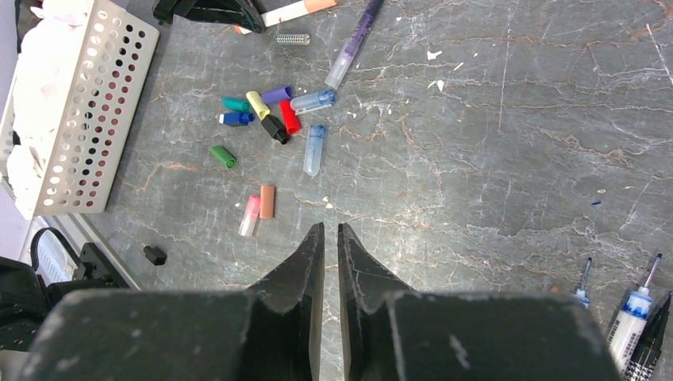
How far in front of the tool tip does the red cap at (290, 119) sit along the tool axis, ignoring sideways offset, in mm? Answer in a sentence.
Along the tool axis, the red cap at (290, 119) sits beyond the tool tip by 168 millimeters.
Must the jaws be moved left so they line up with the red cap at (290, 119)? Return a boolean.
true
